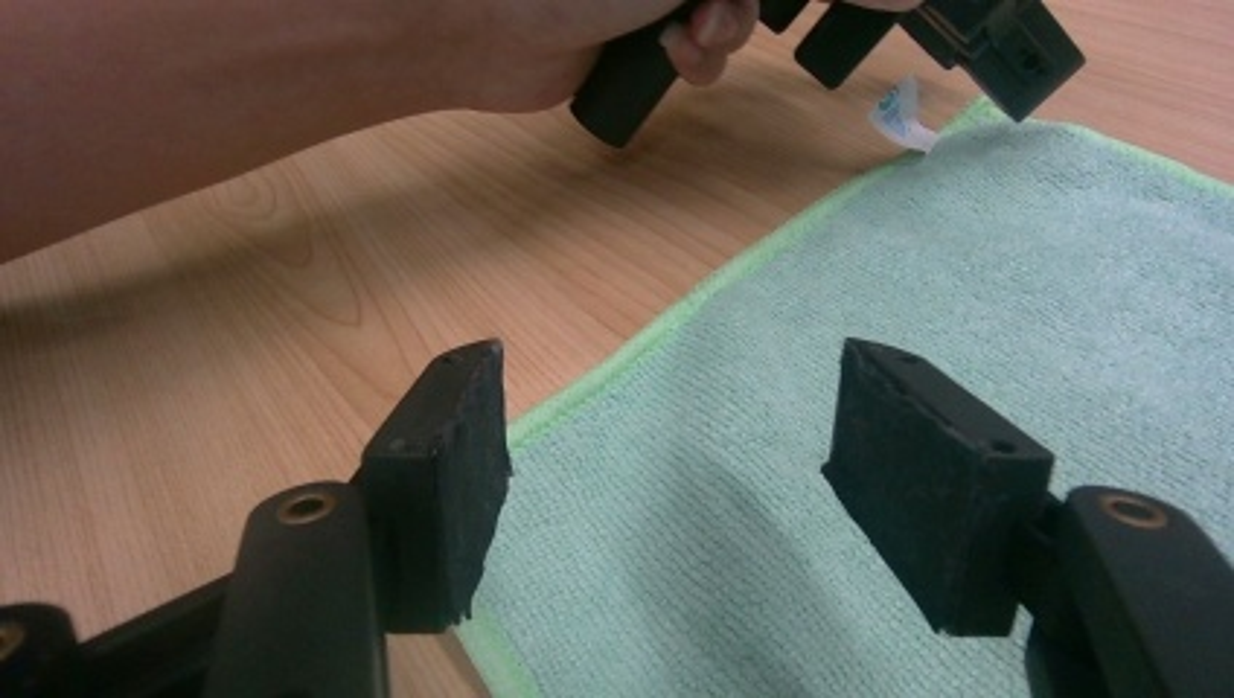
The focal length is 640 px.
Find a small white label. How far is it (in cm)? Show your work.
Location: (892, 117)
Endpoints: (888, 95), (934, 141)
Size in pixels = √((934 − 888)² + (141 − 95)²) = 65 px
Real size ≈ 2.3 cm
Distance from the camera = focal length × real size ÷ size in pixels = 640 × 2.3 ÷ 65 = 22.6 cm
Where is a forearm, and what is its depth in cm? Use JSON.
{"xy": [164, 94], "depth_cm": 15.4}
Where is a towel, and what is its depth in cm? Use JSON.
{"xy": [1022, 254], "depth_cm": 18.7}
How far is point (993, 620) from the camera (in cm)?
7.2
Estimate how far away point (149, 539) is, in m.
0.15
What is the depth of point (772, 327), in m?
0.18
